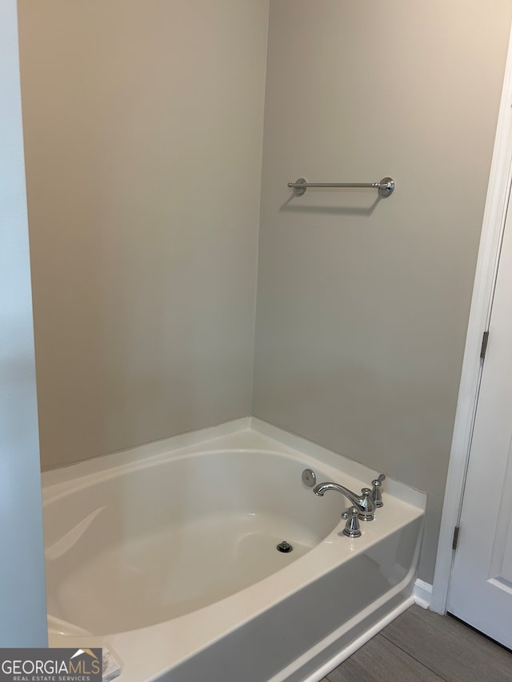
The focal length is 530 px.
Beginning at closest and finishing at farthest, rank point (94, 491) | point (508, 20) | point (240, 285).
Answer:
point (508, 20) < point (94, 491) < point (240, 285)

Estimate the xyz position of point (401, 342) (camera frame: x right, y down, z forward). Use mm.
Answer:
(539, 6, 1979)

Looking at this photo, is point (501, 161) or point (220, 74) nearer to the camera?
point (501, 161)

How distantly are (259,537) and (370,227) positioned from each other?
4.52 ft

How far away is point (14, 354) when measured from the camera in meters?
0.81

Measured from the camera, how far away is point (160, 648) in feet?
4.28

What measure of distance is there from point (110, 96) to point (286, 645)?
1.88m

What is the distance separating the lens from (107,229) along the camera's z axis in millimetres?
1961

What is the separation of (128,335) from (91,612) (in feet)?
3.23

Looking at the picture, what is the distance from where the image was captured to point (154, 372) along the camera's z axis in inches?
87.2

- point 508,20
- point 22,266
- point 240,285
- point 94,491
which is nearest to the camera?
point 22,266

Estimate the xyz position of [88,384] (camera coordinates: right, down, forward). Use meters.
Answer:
(-0.64, 0.16, 2.03)

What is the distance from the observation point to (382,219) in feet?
6.49

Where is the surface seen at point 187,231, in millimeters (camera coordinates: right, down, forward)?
(-282, -451, 2195)

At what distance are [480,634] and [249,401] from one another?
134 cm

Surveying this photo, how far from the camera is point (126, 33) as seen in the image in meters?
1.87

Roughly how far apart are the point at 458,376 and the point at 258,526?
1122mm

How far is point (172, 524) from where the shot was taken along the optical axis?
2.28 m

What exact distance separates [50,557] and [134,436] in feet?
1.79

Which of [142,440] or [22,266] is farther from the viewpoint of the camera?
[142,440]

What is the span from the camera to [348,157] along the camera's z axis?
206 centimetres

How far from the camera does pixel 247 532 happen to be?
233 cm
